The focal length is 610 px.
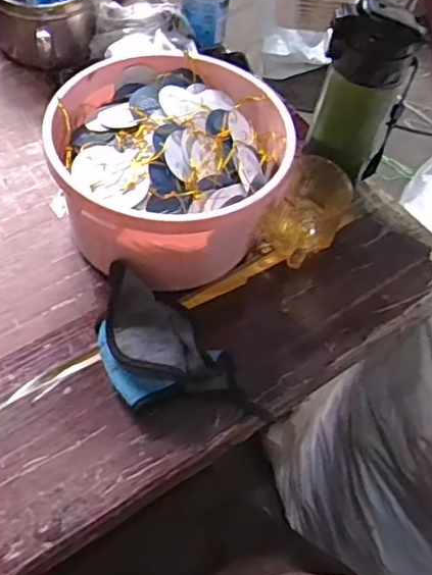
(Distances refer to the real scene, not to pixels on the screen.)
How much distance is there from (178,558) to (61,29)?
64.3 centimetres

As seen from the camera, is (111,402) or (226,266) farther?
(226,266)

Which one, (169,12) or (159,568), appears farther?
(169,12)

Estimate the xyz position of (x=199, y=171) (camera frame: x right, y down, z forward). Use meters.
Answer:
(-0.015, -0.104, 0.538)

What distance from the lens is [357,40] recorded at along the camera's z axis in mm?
523

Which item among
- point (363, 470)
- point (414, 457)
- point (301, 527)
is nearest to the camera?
point (414, 457)

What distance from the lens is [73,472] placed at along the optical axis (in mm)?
496

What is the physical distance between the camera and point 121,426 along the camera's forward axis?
0.519 meters

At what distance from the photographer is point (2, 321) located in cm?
56.5

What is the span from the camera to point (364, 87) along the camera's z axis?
0.544 meters

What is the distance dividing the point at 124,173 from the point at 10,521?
30.0cm

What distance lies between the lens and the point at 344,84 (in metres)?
0.546

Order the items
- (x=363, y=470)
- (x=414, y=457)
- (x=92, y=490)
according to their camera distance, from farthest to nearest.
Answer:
(x=363, y=470) > (x=414, y=457) > (x=92, y=490)

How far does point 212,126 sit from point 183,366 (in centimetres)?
22.5

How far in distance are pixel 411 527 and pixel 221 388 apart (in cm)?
39.5

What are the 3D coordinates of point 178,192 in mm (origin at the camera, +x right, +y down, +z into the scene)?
(-33, -83, 523)

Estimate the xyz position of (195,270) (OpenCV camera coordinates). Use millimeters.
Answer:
(-20, -16, 570)

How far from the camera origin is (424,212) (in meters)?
1.184

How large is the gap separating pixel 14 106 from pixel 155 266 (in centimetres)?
34.8

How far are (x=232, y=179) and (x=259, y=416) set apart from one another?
210mm

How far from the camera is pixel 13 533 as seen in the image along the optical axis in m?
0.465

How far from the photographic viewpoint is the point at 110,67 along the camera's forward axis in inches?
23.47

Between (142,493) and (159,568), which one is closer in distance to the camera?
(142,493)
